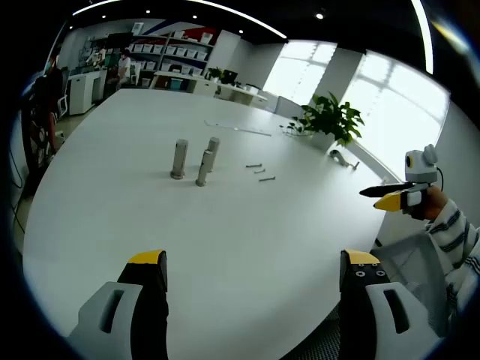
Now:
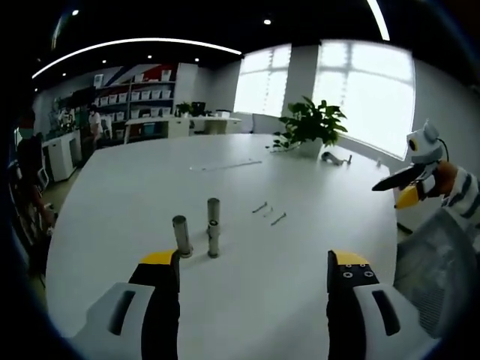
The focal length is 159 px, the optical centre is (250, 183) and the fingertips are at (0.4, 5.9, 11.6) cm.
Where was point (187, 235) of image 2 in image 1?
[184, 162]
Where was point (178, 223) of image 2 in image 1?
[180, 147]
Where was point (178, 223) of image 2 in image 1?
[180, 146]
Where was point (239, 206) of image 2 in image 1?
[236, 159]
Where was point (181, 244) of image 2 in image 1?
[175, 167]
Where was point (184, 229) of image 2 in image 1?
[181, 153]
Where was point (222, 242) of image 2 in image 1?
[210, 178]
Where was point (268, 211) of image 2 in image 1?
[260, 171]
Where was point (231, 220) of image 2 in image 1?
[225, 165]
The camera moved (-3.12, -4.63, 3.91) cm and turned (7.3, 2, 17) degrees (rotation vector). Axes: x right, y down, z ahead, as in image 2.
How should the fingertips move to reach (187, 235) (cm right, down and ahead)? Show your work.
Match in image 1: (184, 162)
Lens distortion: too large to triangulate
Depth by eye: about 19.7 cm
Right of the camera: about -8.6 cm
Down from the camera: about 7.0 cm
From the fingertips = (right, down, depth) - fingertips = (-8.6, 7.0, 19.7) - (0.4, 5.9, 11.6) = (-9.0, 1.1, 8.1) cm
Between the fingers? no
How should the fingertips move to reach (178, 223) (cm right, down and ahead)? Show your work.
Match in image 1: (180, 147)
Lens distortion: too large to triangulate
Depth by eye: about 17.8 cm
Right of the camera: about -8.9 cm
Down from the camera: about 4.9 cm
From the fingertips = (right, down, depth) - fingertips = (-8.9, 4.9, 17.8) - (0.4, 5.9, 11.6) = (-9.3, -1.0, 6.2) cm
Between the fingers? no
